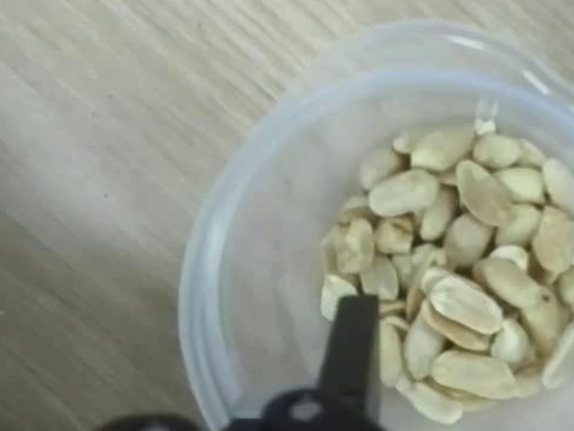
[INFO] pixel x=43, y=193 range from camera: 25.3 cm
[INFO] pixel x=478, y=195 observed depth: 19.1 cm
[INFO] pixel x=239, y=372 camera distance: 17.5 cm
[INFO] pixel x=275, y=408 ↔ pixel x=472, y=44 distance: 12.0 cm
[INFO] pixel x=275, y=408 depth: 11.7 cm
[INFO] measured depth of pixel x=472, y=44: 20.6 cm
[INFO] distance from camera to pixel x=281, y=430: 11.3 cm
